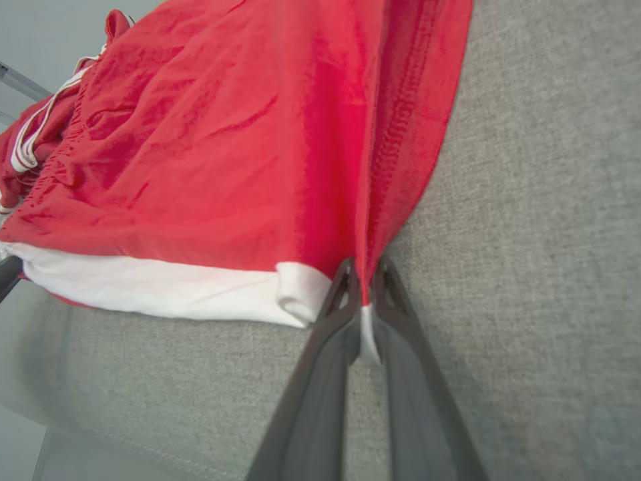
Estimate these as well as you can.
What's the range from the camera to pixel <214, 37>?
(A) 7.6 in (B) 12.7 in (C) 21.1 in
A
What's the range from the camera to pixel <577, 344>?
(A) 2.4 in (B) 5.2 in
A
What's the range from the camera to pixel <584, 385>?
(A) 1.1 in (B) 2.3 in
B
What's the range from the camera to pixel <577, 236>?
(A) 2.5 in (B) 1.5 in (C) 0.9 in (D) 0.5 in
A
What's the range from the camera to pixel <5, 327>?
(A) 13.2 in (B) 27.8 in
A
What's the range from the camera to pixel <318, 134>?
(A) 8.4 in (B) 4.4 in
B
